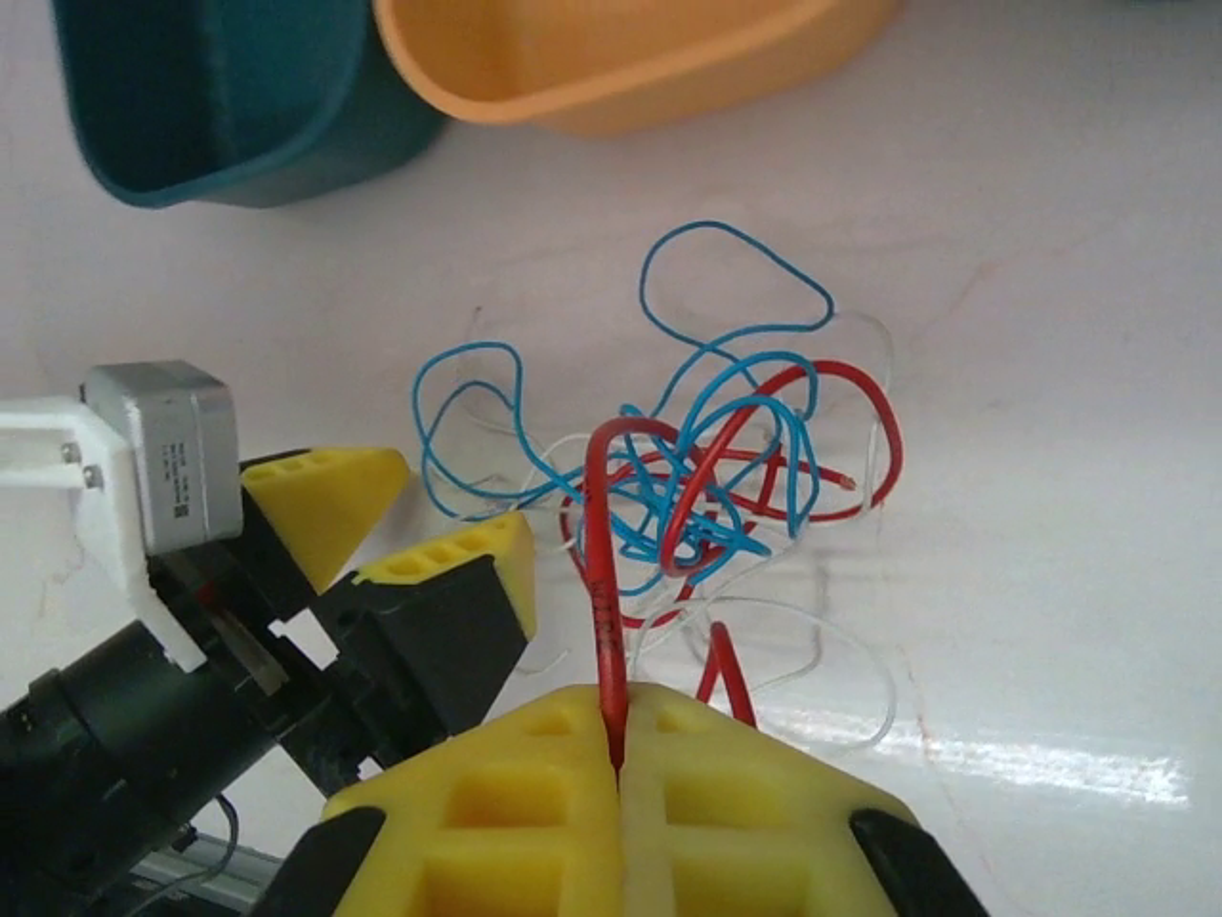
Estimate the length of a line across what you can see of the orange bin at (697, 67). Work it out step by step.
Real span ≈ 13.3 cm
Edge pixels: (398, 67), (833, 67)
Span in the image = 833 - 398 = 435 px
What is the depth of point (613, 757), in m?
0.07
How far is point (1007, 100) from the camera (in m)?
0.21
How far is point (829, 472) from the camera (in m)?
0.25
